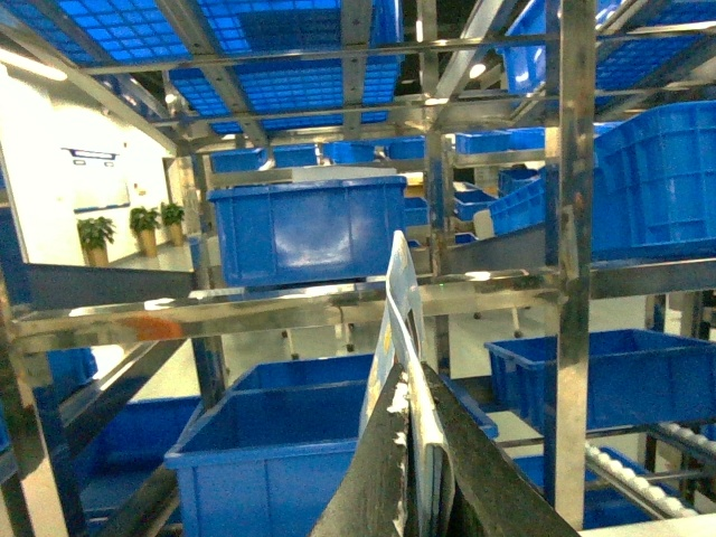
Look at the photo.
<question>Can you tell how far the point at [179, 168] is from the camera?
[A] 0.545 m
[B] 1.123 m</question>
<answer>[B] 1.123 m</answer>
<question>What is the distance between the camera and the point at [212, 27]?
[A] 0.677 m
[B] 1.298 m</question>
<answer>[A] 0.677 m</answer>
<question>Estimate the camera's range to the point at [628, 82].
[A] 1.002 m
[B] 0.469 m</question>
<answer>[A] 1.002 m</answer>
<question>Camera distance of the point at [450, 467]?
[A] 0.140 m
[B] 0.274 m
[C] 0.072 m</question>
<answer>[C] 0.072 m</answer>
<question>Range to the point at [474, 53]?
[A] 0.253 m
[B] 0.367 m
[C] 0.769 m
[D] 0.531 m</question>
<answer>[C] 0.769 m</answer>
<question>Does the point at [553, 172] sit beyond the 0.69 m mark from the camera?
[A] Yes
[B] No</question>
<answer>[B] No</answer>
